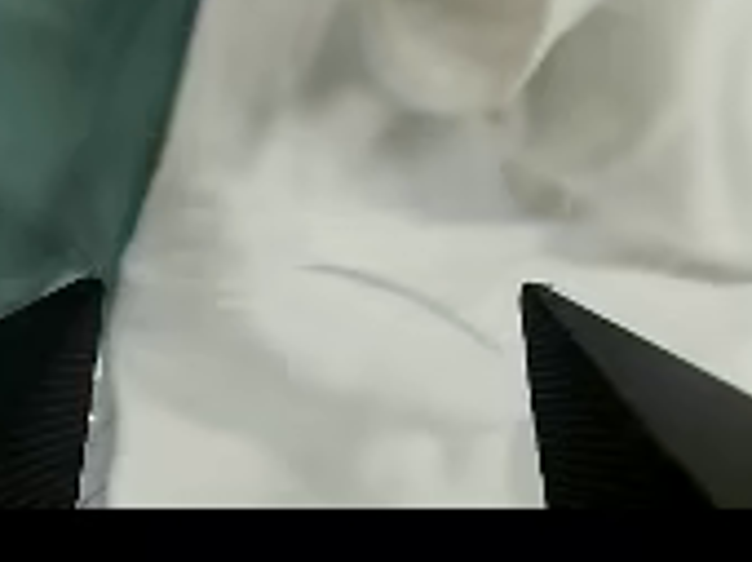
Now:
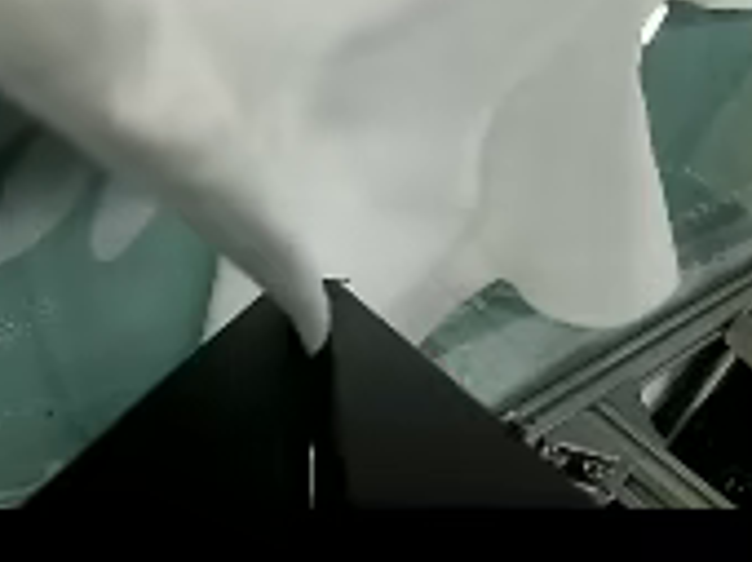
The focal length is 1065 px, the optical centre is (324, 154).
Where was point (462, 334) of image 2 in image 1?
out of view
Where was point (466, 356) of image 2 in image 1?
out of view
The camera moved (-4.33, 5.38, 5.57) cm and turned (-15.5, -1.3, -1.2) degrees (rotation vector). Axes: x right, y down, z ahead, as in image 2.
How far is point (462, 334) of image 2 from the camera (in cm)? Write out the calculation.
Same point in image 1: out of view, so can't triangulate
Estimated depth ≈ 31.5 cm
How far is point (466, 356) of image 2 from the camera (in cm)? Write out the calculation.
Same point in image 1: out of view, so can't triangulate
Estimated depth ≈ 32.9 cm
